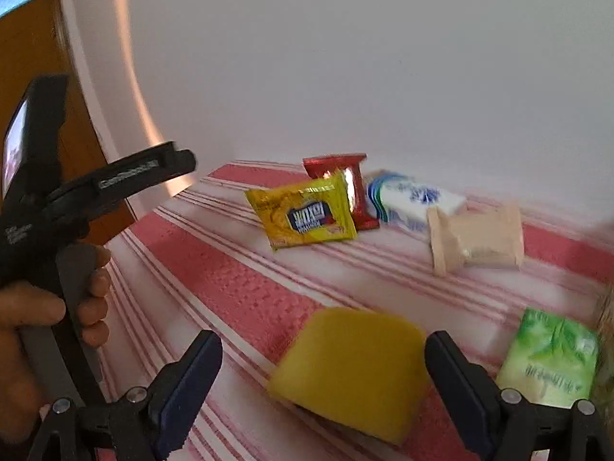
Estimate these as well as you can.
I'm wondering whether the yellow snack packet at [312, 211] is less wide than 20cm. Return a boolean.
True

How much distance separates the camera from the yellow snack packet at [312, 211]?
10.8in.

